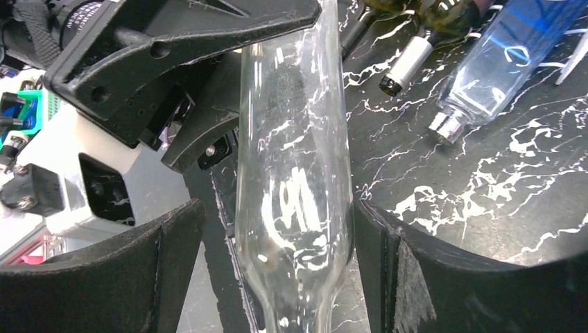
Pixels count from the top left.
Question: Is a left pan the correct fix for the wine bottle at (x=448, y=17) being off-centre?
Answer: No.

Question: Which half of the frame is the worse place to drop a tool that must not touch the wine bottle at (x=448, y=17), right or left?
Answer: Right.

